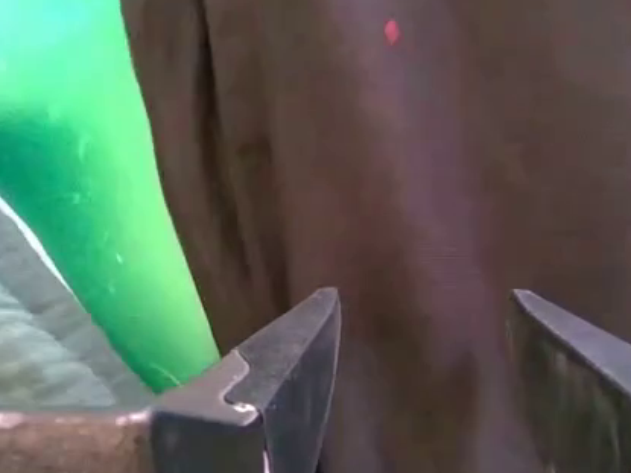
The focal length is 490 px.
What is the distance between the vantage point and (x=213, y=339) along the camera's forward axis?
0.503ft

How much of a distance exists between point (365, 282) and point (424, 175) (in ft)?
0.120

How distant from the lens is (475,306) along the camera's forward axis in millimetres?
141

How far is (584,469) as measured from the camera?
0.224ft

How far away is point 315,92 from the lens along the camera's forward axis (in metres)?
0.149

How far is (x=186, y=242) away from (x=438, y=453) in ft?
0.318

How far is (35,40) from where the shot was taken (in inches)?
6.71

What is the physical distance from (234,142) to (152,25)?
49 millimetres

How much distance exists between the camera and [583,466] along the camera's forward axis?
0.069 m

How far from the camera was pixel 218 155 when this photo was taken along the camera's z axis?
6.22 inches

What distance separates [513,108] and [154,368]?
13.8 cm

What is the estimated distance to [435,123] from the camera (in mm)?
150

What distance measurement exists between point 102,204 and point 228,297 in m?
0.052

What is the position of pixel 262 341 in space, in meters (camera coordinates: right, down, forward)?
(-0.008, 0.017, 0.079)

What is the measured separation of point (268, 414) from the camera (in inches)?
2.42

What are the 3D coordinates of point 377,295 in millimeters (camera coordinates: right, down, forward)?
(18, 17, 140)

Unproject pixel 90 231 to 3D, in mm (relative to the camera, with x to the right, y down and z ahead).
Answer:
(-71, -2, 163)
